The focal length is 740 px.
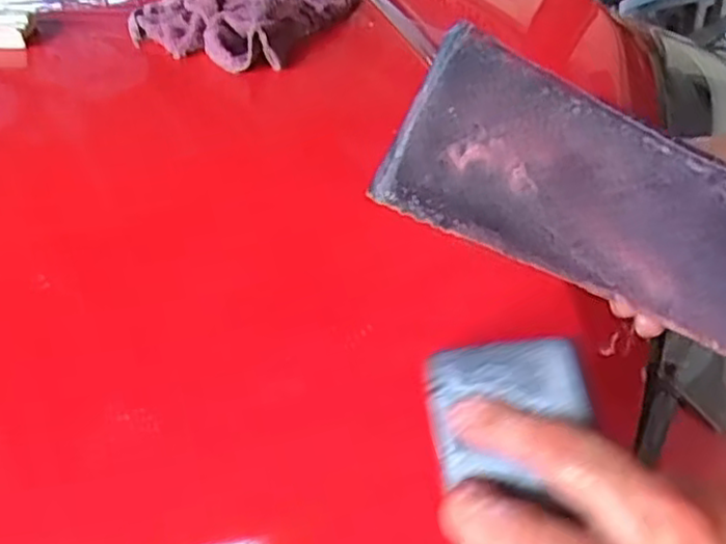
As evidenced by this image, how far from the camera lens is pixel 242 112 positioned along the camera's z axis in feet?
1.658

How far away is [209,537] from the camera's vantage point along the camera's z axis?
11.68 inches

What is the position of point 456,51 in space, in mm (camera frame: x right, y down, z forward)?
(40, -96, 318)

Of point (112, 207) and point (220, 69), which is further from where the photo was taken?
point (220, 69)

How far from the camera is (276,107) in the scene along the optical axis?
517mm

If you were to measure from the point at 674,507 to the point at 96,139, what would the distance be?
374 mm

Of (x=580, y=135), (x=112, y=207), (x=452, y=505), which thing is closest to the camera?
(x=452, y=505)

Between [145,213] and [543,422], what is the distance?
28.3cm

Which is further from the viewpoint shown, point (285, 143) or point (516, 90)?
point (285, 143)

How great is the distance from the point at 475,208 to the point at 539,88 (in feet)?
0.197

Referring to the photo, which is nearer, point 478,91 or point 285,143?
point 478,91

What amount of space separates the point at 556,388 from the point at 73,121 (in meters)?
0.331

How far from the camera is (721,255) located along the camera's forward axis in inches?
14.78

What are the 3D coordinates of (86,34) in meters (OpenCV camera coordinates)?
(-0.203, -0.175, 0.521)

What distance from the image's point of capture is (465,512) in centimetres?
29.3

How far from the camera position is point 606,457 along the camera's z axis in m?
0.284

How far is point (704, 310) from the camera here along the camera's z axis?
384 mm

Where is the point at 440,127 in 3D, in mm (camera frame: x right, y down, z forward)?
(34, -65, 329)

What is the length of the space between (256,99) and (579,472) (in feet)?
1.098

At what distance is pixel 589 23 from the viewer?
1.111m

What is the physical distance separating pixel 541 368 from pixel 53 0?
1450mm

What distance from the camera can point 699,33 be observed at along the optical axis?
7.421 feet

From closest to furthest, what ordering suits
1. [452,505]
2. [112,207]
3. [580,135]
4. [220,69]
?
[452,505] < [580,135] < [112,207] < [220,69]
